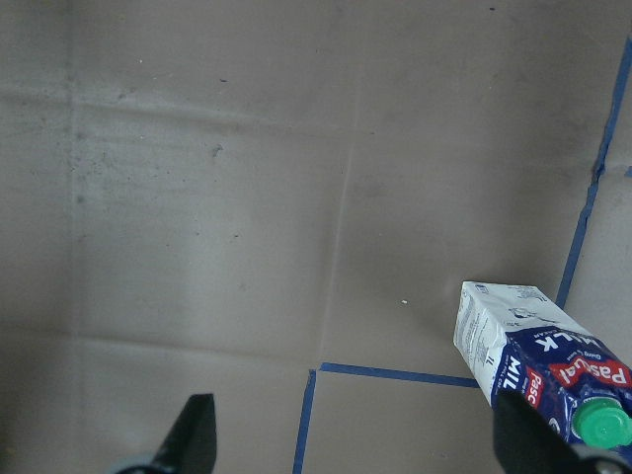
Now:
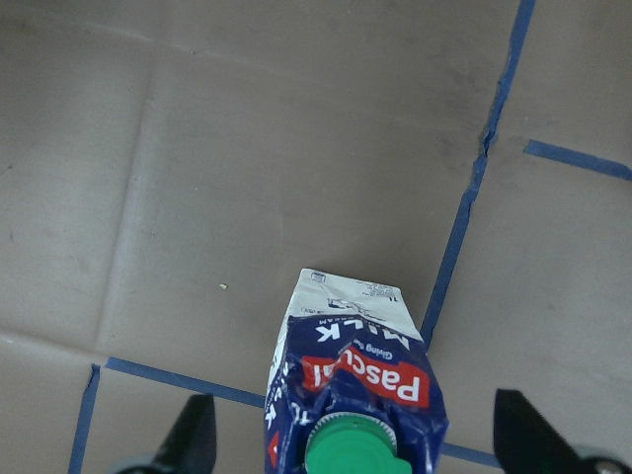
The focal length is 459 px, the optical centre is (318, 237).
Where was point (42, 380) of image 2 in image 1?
[273, 385]
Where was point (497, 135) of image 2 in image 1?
[605, 166]
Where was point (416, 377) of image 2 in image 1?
[620, 368]
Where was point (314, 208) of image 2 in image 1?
[470, 237]
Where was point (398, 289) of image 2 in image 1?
[536, 288]
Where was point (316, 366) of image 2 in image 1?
[561, 370]
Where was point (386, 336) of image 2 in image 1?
[585, 341]
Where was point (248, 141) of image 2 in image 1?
[417, 194]
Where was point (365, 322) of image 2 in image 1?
[567, 333]
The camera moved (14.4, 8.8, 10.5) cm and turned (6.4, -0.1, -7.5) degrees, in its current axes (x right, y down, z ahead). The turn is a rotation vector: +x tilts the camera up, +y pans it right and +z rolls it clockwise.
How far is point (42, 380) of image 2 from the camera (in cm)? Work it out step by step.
Same point in image 1: (273, 385)
Lens distortion: small
Without the rotation = (273, 385) rotated by (-6.4, 0.1, 7.5) degrees = (249, 436)
Shift in x = 249 − 42 = 207 px
Pixels from centre = 249 − 318 = -69 px
Depth = (focal length × move right − pixels from centre × move ahead) ÷ shift = (459 × 14.4 − (-69) × 10.5) ÷ 207 = (6609.6 − (-724.5)) ÷ 207 = 7334.1 ÷ 207 = 35.4 cm
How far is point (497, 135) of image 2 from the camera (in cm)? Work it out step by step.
Same point in image 1: (605, 166)
Lens distortion: small
Without the rotation = (605, 166) rotated by (-6.4, 0.1, 7.5) degrees = (608, 255)
Shift in y = 255 − 135 = 120 px
Pixels from centre = 255 − 237 = 18 px
Depth = (focal length × move down − pixels from centre × move ahead) ÷ shift = (459 × 8.8 − 18 × 10.5) ÷ 120 = (4039.2 − 189) ÷ 120 = 3850.2 ÷ 120 = 32.1 cm
